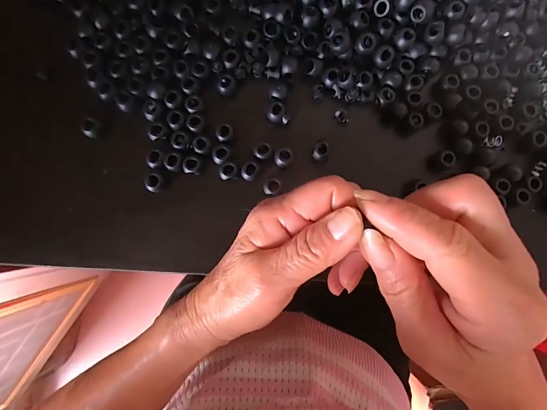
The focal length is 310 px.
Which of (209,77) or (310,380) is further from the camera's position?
(310,380)

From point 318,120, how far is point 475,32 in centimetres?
13.6

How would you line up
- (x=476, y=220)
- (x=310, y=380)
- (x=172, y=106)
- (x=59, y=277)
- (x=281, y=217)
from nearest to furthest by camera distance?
(x=476, y=220)
(x=281, y=217)
(x=172, y=106)
(x=310, y=380)
(x=59, y=277)

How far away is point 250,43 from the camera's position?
23.7cm

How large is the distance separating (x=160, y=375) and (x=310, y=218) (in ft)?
0.45

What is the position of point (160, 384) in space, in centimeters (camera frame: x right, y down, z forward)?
(-7.1, 11.2, 19.2)

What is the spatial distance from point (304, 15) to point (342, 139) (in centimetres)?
9.7

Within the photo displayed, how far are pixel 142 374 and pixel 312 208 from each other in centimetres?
14.7

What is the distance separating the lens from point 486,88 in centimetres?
23.6

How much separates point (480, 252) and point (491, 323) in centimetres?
3.0

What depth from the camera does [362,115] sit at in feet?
0.80

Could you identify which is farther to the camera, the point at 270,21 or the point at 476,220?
the point at 270,21

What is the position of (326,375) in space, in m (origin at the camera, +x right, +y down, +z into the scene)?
(0.049, 0.157, 0.285)

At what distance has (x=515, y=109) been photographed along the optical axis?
23.9cm

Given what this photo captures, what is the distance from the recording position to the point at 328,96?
24.1 cm

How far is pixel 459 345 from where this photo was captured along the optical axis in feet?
0.46

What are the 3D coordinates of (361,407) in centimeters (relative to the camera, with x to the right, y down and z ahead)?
(8.1, 18.7, 28.5)

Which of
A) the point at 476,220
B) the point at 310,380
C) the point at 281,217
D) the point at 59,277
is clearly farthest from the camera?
the point at 59,277

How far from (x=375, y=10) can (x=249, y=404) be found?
1.098 ft

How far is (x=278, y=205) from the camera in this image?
16.8 cm

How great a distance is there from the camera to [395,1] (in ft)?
0.74

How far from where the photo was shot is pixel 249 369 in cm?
27.9

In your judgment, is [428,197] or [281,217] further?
[281,217]
